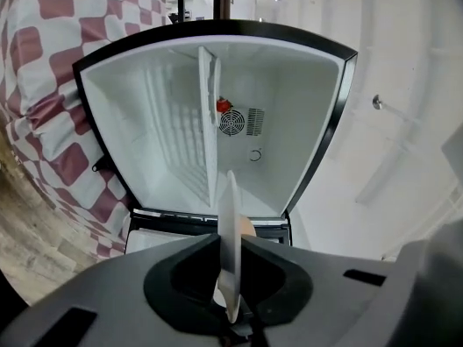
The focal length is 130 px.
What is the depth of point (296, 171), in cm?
25.8
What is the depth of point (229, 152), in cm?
45.5
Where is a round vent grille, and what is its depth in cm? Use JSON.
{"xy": [231, 121], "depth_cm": 37.1}
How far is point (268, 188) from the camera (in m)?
0.403
